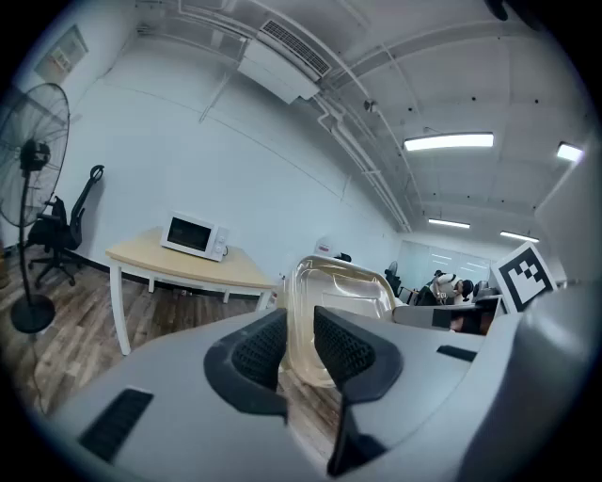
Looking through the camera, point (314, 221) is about 101.1 in away.
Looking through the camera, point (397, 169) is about 127.5 in away.
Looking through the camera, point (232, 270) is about 37.0 in away.
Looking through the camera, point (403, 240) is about 202.9 in away.
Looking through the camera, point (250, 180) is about 70.3 in away.
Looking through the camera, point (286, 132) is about 75.8 in away.
